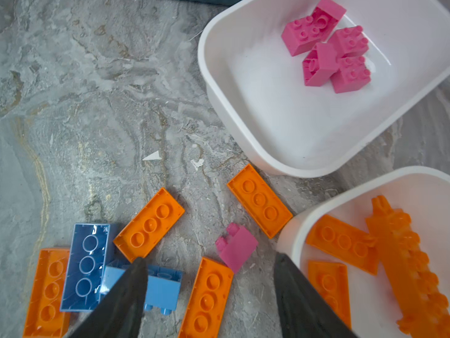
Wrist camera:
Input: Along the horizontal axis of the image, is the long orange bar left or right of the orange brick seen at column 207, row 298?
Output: Right.
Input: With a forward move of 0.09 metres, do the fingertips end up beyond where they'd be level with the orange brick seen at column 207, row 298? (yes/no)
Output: Yes.
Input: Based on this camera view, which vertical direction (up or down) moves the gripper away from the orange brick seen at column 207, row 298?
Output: Up.
